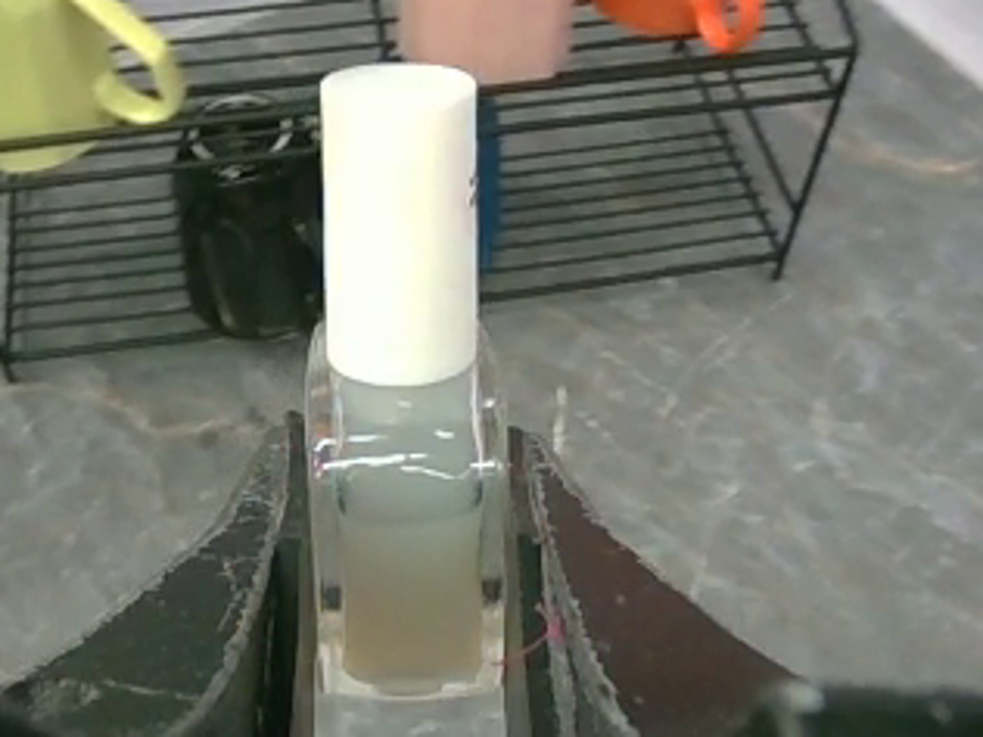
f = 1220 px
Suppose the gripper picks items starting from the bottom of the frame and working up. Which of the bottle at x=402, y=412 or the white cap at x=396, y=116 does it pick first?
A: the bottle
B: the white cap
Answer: A: the bottle
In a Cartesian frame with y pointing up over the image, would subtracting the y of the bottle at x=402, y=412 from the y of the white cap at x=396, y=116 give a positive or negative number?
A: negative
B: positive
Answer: B: positive
